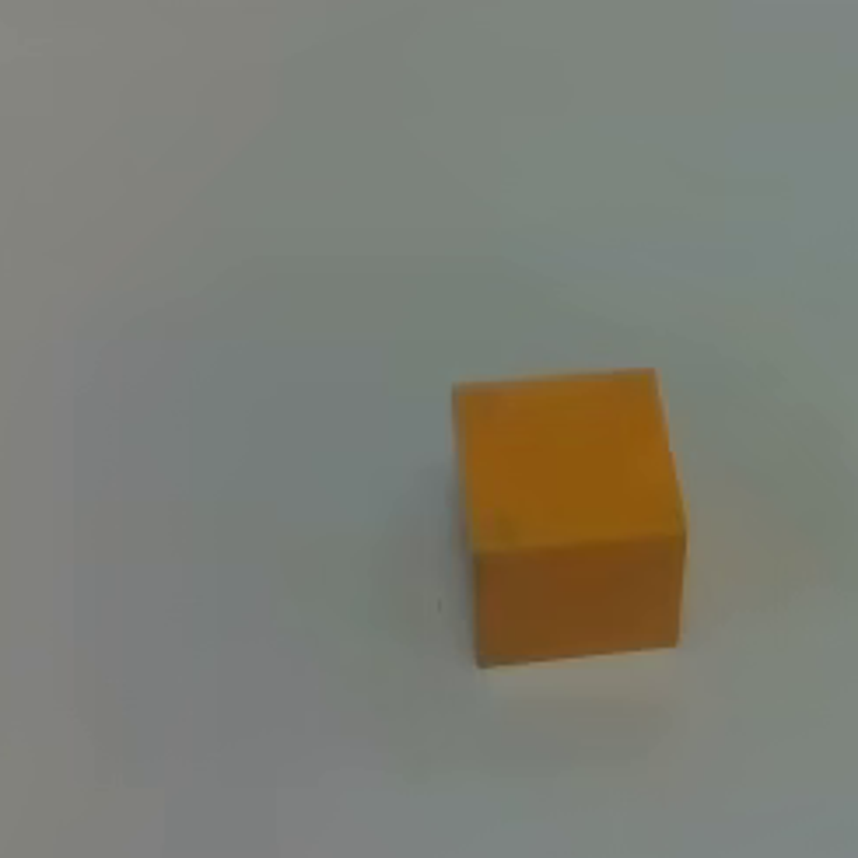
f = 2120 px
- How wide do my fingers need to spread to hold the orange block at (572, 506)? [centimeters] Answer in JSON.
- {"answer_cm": 3.8}
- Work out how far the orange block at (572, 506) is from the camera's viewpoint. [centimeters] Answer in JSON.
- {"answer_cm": 38.5}
